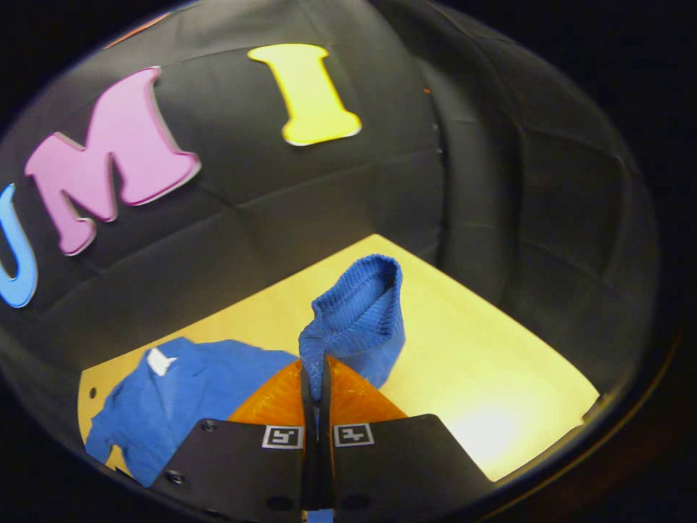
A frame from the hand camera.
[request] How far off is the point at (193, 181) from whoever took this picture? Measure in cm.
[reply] 31.4 centimeters
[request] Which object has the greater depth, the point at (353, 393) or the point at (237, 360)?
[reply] the point at (237, 360)
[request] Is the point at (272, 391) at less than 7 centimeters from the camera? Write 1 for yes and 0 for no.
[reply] 0
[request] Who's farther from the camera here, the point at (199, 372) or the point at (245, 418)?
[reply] the point at (199, 372)
